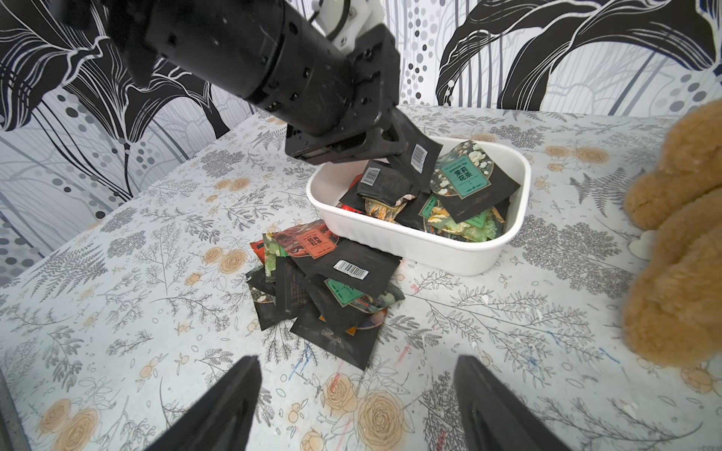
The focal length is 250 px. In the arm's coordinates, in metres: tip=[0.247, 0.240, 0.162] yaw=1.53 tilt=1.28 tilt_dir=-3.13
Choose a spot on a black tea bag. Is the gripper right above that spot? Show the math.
Black tea bag: at (417, 156)
Going straight down, the gripper lands at: (394, 443)
Offset right in the image ≈ 0.050 m
Offset up in the image ≈ 0.185 m
Image right, in the arm's axes = (cos(yaw), sin(yaw)) = (cos(1.53), sin(1.53)) = (0.041, 0.999)
Image up, in the arm's axes = (-sin(yaw), cos(yaw)) = (-0.999, 0.041)
Move = offset right · image right + offset up · image up = 0.050 · (0.041, 0.999) + 0.185 · (-0.999, 0.041) = (-0.183, 0.058) m
Target = tip + move = (0.247, 0.240) + (-0.183, 0.058) = (0.064, 0.298) m
Distance to move = √((-0.183)² + 0.058²) = 0.192 m
Lined up (within 0.02 m)? 0.192 ≥ 0.02, so no
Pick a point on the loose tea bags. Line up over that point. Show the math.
Loose tea bags: at (324, 281)
Going straight down, the gripper lands at: (394, 443)
Offset right in the image ≈ -0.060 m
Offset up in the image ≈ 0.125 m
Image right, in the arm's axes = (cos(yaw), sin(yaw)) = (cos(1.53), sin(1.53)) = (0.041, 0.999)
Image up, in the arm's axes = (-sin(yaw), cos(yaw)) = (-0.999, 0.041)
Move = offset right · image right + offset up · image up = -0.060 · (0.041, 0.999) + 0.125 · (-0.999, 0.041) = (-0.127, -0.055) m
Target = tip + move = (0.247, 0.240) + (-0.127, -0.055) = (0.120, 0.185) m
Distance to move = √((-0.127)² + (-0.055)²) = 0.138 m
Lined up before the move (within 0.02 m)? 0.138 ≥ 0.02, so no
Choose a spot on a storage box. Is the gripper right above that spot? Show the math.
Storage box: at (422, 242)
Going straight down, the gripper lands at: (394, 443)
Offset right in the image ≈ 0.045 m
Offset up in the image ≈ 0.138 m
Image right, in the arm's axes = (cos(yaw), sin(yaw)) = (cos(1.53), sin(1.53)) = (0.041, 0.999)
Image up, in the arm's axes = (-sin(yaw), cos(yaw)) = (-0.999, 0.041)
Move = offset right · image right + offset up · image up = 0.045 · (0.041, 0.999) + 0.138 · (-0.999, 0.041) = (-0.136, 0.051) m
Target = tip + move = (0.247, 0.240) + (-0.136, 0.051) = (0.111, 0.291) m
Distance to move = √((-0.136)² + 0.051²) = 0.145 m
Lined up (within 0.02 m)? 0.145 ≥ 0.02, so no
